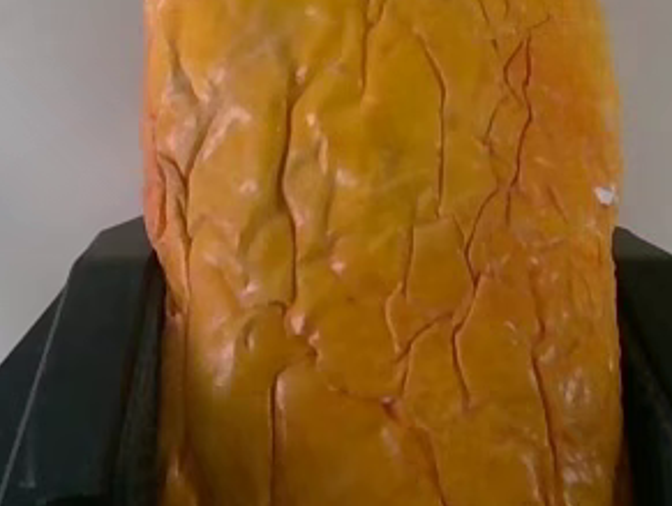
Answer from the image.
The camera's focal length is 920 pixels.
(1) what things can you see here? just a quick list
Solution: wrinkled orange object, black gripper fingers, plain grey background
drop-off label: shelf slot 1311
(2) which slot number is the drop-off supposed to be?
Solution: it's supposed to go in shelf slot 1311.
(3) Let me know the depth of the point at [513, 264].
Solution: 0.066 metres
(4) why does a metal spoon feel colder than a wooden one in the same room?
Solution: metal conducts heat away from your hand faster than wood does, so it feels colder.
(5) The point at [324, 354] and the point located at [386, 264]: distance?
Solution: 0.008 metres
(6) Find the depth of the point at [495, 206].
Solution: 0.067 metres
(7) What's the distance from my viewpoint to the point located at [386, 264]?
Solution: 0.065 metres
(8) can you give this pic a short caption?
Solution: close-up between black gripper fingers
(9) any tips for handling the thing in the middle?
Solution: grip it gently and evenly, since its surface is creased and could tear or crack.
